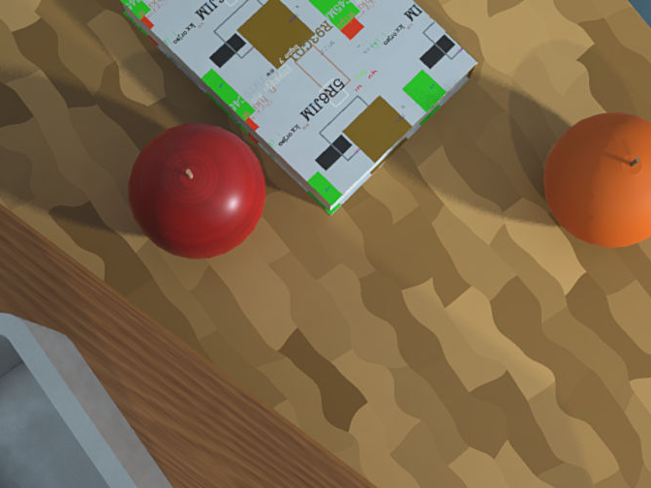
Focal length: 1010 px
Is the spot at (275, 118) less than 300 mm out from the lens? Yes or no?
no

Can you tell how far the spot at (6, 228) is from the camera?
approximately 413 mm

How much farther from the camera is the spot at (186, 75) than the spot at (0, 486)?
approximately 226 mm

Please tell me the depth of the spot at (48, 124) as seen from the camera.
approximately 612 mm

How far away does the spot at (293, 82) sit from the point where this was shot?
approximately 590 mm

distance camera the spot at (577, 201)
approximately 551 mm

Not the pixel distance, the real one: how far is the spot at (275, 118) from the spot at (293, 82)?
approximately 24 mm

